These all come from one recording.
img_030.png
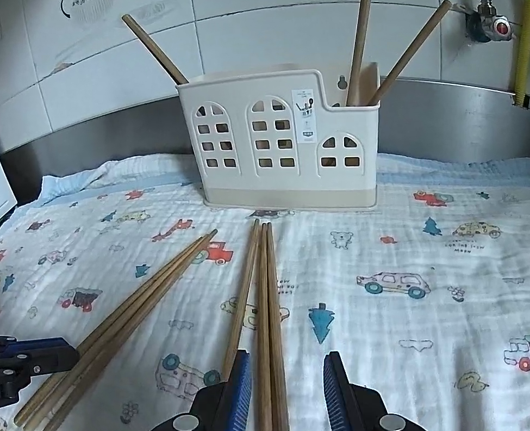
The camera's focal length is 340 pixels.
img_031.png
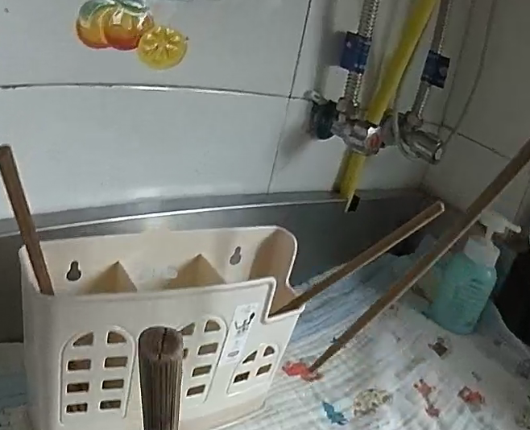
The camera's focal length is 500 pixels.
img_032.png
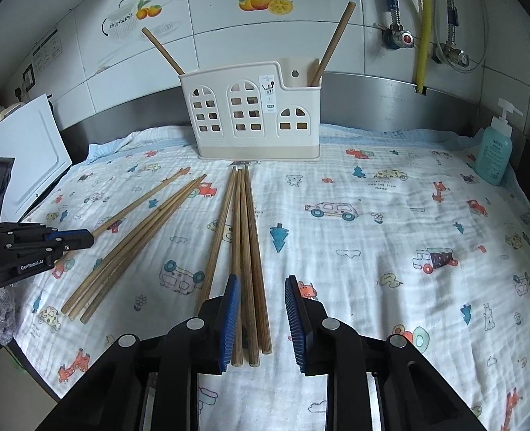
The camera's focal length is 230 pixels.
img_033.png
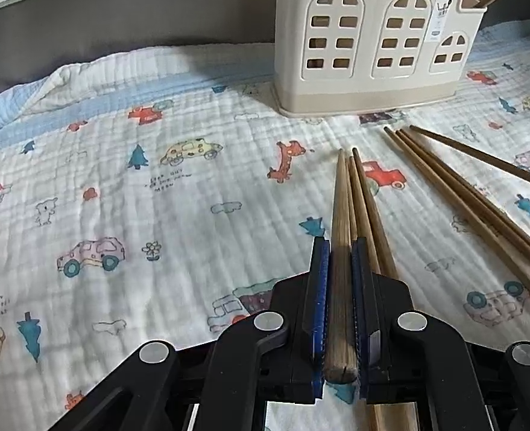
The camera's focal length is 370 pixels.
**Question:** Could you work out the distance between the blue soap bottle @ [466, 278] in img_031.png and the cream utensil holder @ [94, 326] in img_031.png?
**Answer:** 19.3 in.

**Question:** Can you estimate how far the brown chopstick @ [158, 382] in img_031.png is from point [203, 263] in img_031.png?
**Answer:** 9.9 in.

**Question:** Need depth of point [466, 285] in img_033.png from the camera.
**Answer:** 8.4 in.

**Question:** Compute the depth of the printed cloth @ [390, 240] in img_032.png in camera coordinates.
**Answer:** 7.6 in.

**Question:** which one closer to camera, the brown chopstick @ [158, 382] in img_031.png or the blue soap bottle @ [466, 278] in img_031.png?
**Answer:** The brown chopstick.

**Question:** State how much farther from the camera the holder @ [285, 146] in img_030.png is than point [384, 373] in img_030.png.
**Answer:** 5.7 in.

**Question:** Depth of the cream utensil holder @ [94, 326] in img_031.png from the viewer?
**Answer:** 10.0 in.

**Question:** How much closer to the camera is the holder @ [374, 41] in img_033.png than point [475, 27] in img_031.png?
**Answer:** 15.6 in.

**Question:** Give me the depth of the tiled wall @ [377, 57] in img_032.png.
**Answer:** 12.8 in.

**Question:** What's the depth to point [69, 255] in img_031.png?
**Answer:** 11.5 in.

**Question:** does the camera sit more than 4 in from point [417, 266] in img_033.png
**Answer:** Yes.

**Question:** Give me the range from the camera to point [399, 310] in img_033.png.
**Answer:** 3.4 in.

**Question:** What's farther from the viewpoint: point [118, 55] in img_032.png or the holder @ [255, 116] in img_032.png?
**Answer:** Point [118, 55] in img_032.png.

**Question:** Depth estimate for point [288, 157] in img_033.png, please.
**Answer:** 11.4 in.

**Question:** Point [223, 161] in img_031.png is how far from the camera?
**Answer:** 19.2 in.

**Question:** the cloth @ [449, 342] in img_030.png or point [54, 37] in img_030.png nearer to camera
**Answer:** The cloth @ [449, 342] in img_030.png.

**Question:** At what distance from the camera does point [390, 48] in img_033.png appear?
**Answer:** 10.7 in.

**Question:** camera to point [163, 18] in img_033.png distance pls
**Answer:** 13.1 in.

